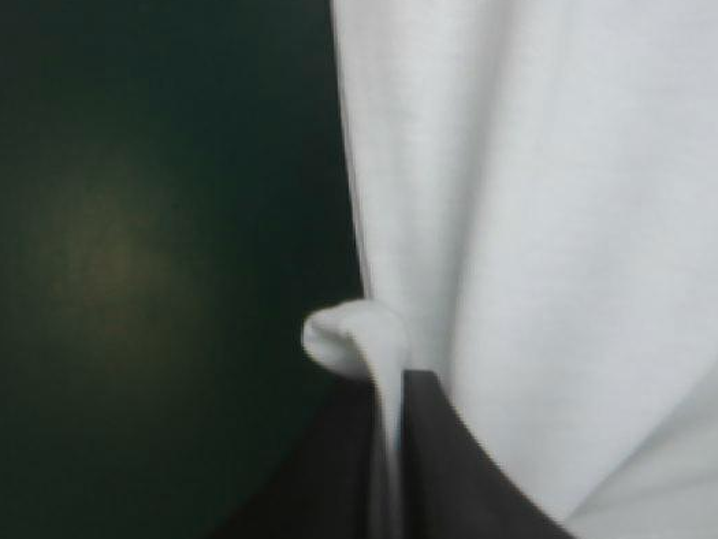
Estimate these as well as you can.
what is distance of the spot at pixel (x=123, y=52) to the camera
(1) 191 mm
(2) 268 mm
(1) 191 mm
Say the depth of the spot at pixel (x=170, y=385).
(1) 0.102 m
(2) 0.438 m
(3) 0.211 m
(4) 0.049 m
(3) 0.211 m
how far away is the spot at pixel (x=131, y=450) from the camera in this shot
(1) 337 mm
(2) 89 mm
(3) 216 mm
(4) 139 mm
(3) 216 mm
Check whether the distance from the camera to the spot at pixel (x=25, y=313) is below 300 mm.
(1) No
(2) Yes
(2) Yes
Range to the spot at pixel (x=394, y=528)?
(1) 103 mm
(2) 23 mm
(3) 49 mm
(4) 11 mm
(1) 103 mm
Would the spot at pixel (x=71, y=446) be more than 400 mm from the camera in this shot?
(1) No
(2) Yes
(1) No
